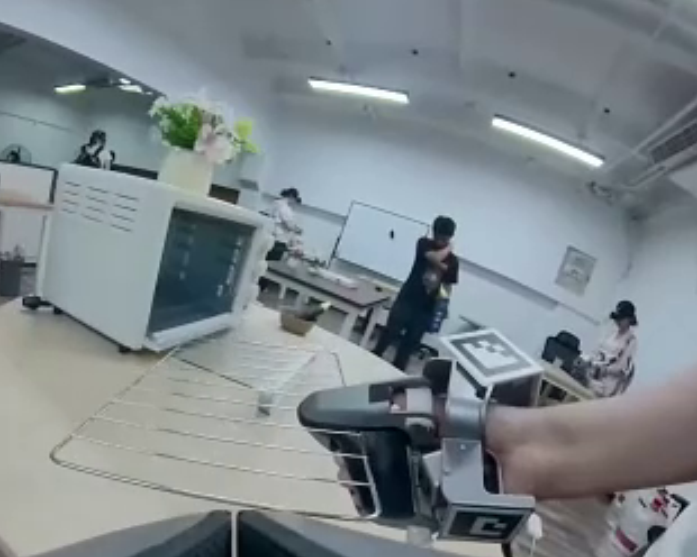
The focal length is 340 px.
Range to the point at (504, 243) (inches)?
~197.0 in
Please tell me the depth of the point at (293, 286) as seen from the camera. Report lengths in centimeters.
~206.6 cm
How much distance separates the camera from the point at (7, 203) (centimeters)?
~148.6 cm
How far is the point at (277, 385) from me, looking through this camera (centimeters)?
~45.9 cm
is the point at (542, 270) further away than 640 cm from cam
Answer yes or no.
no
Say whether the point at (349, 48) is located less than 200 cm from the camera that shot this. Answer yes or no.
no
